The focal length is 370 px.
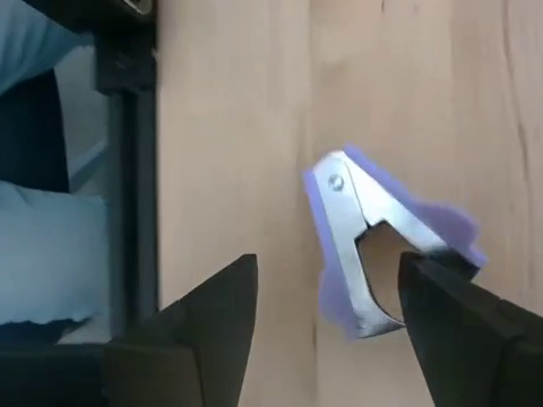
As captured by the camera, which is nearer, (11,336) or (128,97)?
(128,97)

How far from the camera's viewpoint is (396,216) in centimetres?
10.9

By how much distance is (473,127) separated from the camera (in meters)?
0.113

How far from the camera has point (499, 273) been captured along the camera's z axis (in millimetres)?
110

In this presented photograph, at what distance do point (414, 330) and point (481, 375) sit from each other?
0.088ft

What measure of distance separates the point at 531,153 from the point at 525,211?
18mm

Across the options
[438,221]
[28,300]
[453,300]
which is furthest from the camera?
[28,300]

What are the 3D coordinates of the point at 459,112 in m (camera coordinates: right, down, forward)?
(0.061, -0.029, 0.114)

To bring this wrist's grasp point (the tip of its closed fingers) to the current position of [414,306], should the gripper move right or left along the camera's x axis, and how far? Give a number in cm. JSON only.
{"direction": "right", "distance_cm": 1.8}

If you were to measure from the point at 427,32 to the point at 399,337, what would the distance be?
100 millimetres

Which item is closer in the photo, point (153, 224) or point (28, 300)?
point (153, 224)

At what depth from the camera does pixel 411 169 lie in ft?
0.384

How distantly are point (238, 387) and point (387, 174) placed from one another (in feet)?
0.251

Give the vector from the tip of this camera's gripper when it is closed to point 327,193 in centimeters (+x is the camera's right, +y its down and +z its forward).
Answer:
(-0.1, -2.2, 0.7)

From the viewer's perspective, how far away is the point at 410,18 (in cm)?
11.8

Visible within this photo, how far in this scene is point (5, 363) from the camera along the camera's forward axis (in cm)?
3.7

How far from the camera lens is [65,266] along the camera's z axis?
0.416 metres

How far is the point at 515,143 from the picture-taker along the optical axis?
0.110m

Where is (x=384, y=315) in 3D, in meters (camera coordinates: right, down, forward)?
(0.035, 0.034, 0.110)

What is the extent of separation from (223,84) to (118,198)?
5.7 centimetres

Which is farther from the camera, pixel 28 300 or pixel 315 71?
pixel 28 300

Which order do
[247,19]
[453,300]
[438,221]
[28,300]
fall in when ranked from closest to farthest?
[453,300] < [438,221] < [247,19] < [28,300]

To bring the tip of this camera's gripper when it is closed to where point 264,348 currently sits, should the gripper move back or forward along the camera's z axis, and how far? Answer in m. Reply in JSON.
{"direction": "forward", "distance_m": 0.020}

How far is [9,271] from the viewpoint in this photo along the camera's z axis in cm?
38.5

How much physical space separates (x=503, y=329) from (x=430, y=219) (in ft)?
0.179

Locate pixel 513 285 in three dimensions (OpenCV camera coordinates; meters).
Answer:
(0.075, 0.026, 0.109)

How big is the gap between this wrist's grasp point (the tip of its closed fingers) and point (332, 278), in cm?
1.0
